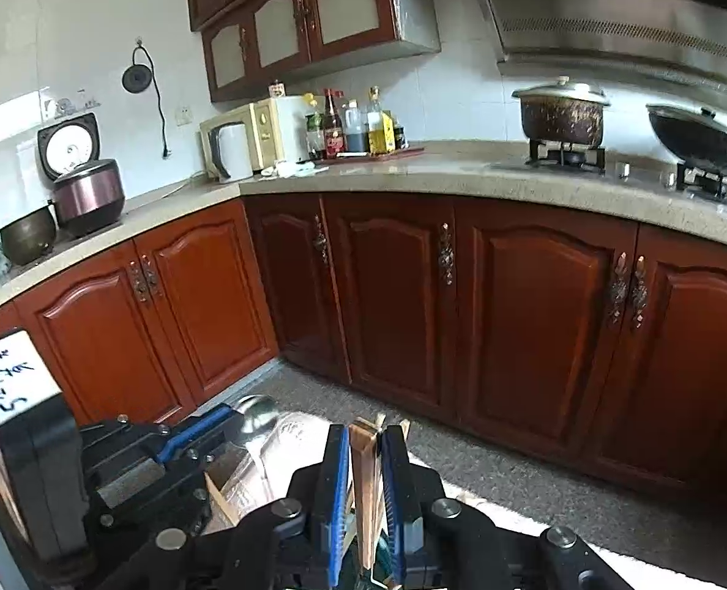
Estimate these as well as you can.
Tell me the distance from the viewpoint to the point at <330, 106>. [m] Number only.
1.252
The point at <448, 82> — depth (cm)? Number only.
120.8
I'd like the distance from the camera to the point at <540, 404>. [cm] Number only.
86.1
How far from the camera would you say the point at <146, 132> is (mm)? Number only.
1397
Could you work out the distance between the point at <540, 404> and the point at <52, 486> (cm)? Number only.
98.6
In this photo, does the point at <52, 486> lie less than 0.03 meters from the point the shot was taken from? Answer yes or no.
No
